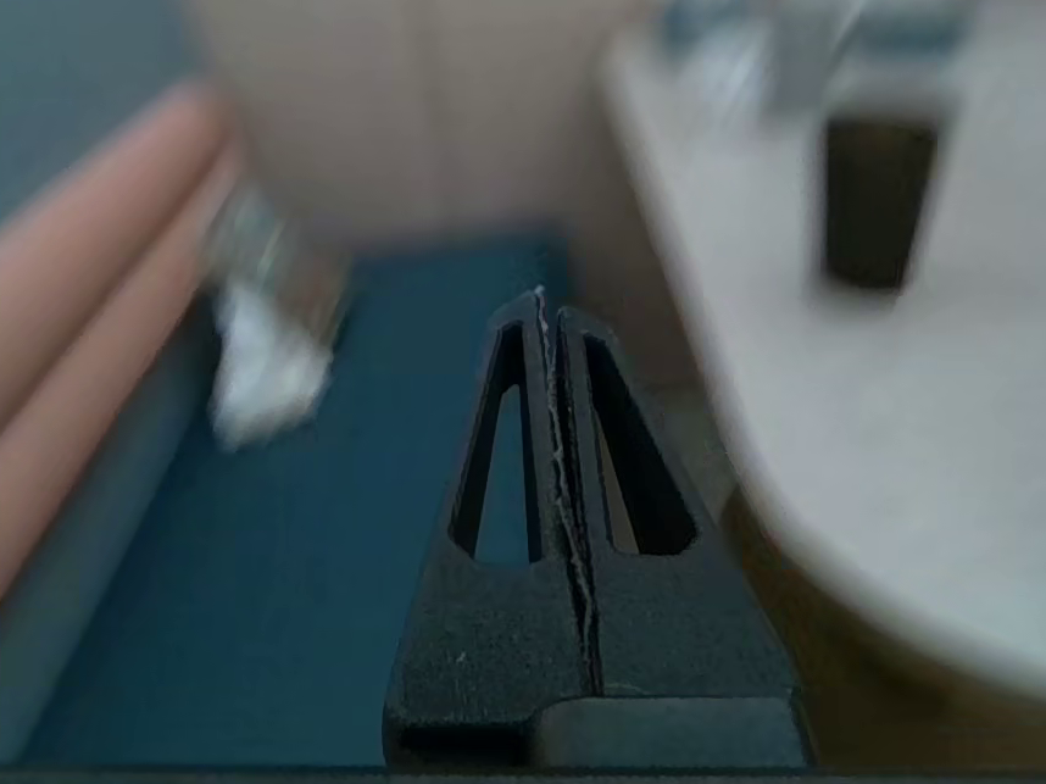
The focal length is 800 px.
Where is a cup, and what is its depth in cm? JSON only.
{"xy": [874, 198], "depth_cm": 47.7}
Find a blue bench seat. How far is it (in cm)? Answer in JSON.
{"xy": [274, 590], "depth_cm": 79.4}
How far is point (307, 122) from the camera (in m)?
1.37
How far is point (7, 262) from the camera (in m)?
0.70
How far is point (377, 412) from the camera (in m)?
1.02
